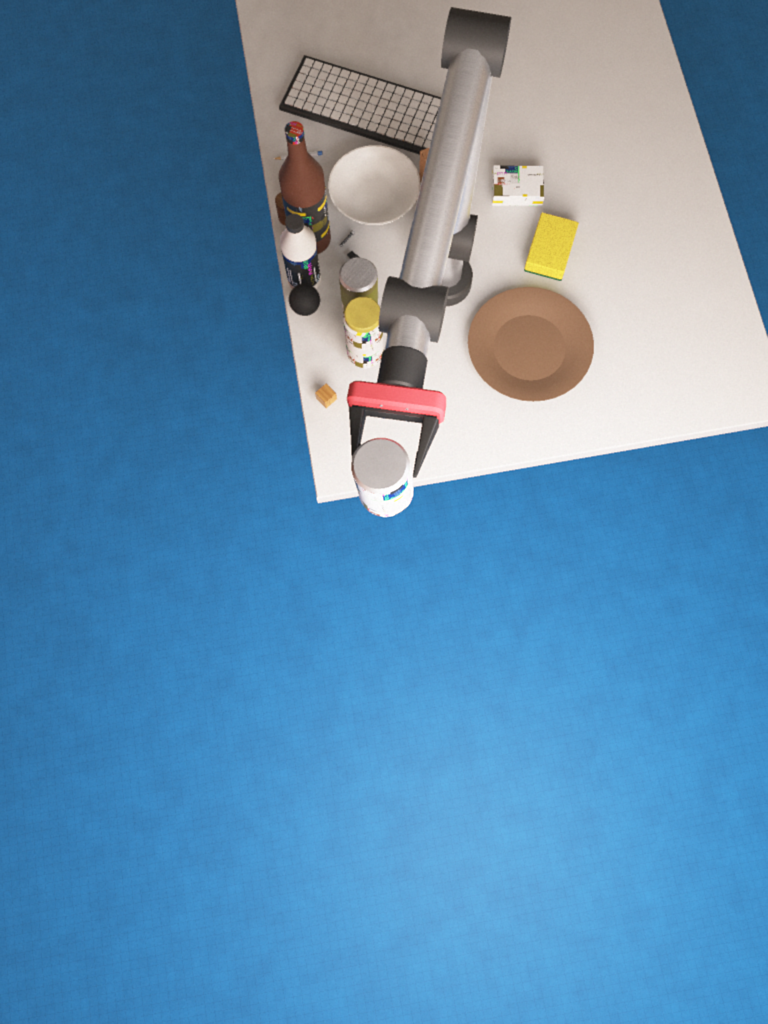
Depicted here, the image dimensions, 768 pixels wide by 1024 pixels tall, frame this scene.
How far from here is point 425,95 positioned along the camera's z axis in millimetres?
1812

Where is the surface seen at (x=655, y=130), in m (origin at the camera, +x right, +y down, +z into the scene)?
(0.523, -0.735, 1.804)

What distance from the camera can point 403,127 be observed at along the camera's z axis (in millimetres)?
1792

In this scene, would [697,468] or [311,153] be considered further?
[697,468]

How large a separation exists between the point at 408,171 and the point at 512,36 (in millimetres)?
391

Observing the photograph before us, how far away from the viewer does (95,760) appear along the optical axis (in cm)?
227.1

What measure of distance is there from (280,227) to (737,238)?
1.52 metres

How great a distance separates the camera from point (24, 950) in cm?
215.4

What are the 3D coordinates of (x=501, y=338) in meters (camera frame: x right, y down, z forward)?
(0.211, -0.311, 1.679)

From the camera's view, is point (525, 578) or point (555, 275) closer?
point (555, 275)

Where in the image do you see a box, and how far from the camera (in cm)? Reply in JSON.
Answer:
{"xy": [518, 185], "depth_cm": 173.9}

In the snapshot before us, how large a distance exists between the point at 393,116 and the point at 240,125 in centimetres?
114.1

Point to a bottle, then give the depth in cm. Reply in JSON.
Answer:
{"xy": [304, 186], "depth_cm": 154.5}

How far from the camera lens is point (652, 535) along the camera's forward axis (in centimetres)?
241.5

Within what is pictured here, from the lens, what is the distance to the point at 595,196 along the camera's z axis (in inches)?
69.47

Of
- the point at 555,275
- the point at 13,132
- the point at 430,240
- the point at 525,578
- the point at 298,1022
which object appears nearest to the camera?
the point at 430,240

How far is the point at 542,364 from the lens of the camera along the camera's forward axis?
1664 mm

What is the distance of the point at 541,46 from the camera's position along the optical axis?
1.86m

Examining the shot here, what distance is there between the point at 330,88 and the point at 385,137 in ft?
0.50
